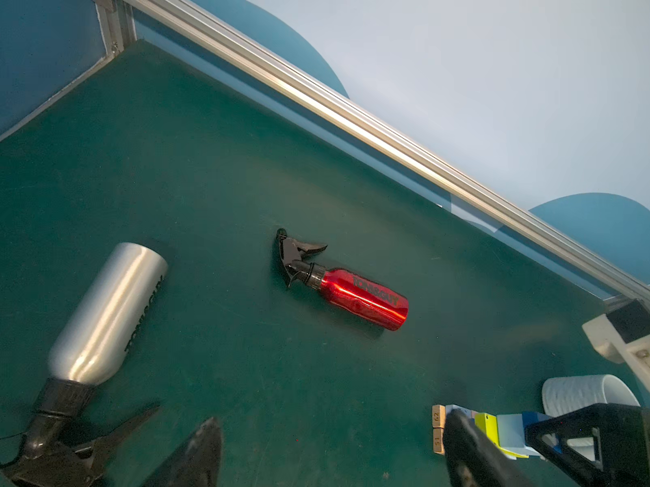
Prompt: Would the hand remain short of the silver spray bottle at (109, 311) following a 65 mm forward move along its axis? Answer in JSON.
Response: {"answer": true}

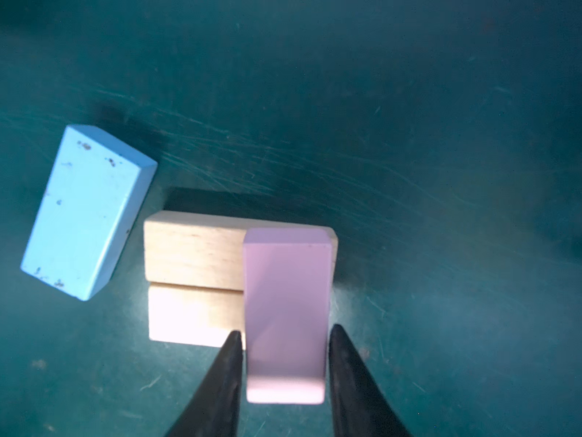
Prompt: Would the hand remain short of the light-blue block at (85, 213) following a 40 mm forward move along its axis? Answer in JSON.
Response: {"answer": false}

